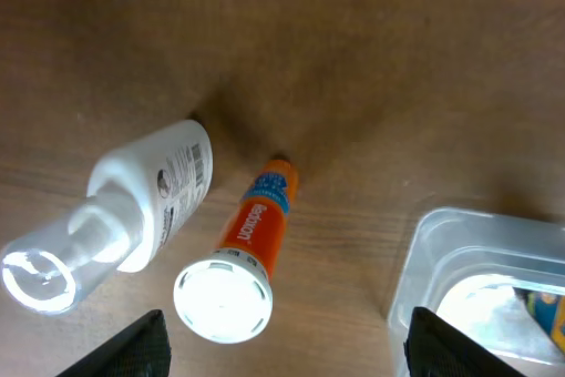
Express the white bottle's location in a fingertip-centered frame whose axes match the camera (x right, y down, z forward). Units: millimetres.
Answer:
(-63, -44, 67)
The orange Redoxon tube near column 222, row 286's position minus the fingertip position, in camera axes x right, y down, z forward, units of millimetres: what is it?
Answer:
(-22, -5, 25)
